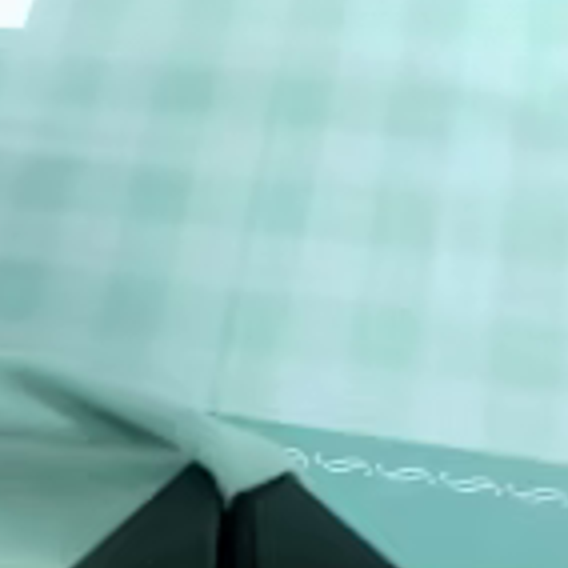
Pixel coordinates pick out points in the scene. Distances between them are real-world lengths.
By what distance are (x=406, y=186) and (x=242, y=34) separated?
15.7 centimetres

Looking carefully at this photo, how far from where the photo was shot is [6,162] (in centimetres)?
60.4

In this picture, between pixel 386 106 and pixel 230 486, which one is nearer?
pixel 230 486

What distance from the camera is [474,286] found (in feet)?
1.806

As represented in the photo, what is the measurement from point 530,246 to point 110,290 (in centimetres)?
25.6

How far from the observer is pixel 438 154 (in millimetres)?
581

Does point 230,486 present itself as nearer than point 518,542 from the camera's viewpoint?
Yes

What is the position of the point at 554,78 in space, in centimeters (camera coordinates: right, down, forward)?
(16.9, -12.9, 59.0)

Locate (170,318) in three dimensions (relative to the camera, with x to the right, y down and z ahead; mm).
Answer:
(-70, 21, 560)

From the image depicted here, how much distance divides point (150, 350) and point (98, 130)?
15.9cm

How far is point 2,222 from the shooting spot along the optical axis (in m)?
0.589

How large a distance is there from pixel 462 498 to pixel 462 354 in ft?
0.268

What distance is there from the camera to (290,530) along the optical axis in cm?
14.9

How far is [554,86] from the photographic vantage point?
1.929ft

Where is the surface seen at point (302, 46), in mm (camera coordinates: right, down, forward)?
(12, -159, 615)

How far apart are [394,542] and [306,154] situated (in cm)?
24.4

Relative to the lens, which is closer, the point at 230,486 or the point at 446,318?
the point at 230,486

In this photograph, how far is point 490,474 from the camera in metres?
0.513

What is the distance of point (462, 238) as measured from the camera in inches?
22.11

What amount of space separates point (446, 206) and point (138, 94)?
0.217 m

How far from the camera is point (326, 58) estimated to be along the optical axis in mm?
611
